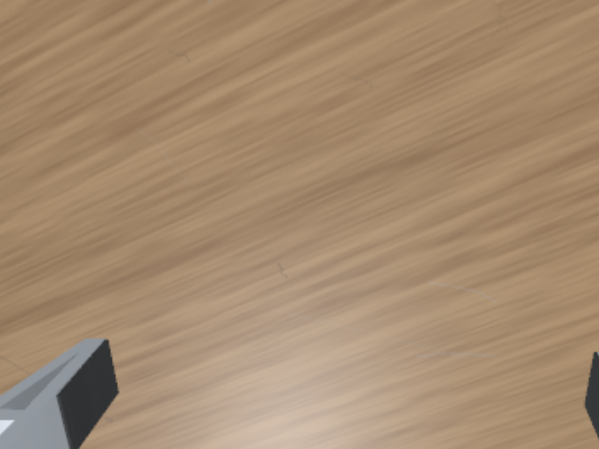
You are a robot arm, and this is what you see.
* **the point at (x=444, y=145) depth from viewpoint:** 18cm
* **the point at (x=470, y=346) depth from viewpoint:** 20cm
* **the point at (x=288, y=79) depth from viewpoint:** 18cm
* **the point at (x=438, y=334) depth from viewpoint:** 20cm
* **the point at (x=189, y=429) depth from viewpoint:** 23cm
